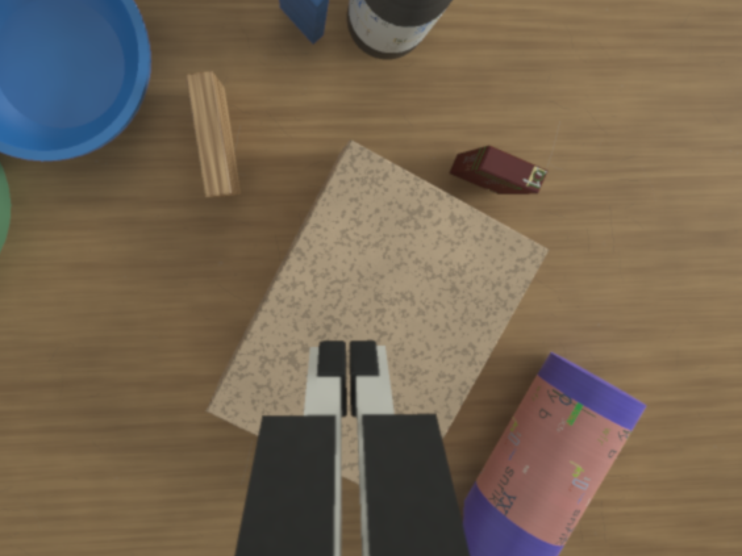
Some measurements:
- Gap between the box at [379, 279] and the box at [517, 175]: 17 millimetres
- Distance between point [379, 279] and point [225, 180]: 88 millimetres
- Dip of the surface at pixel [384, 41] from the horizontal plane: 90 deg
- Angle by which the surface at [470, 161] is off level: 90 deg
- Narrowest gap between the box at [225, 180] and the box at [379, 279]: 38 millimetres
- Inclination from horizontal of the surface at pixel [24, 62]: 0 deg
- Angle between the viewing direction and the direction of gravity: 12 deg
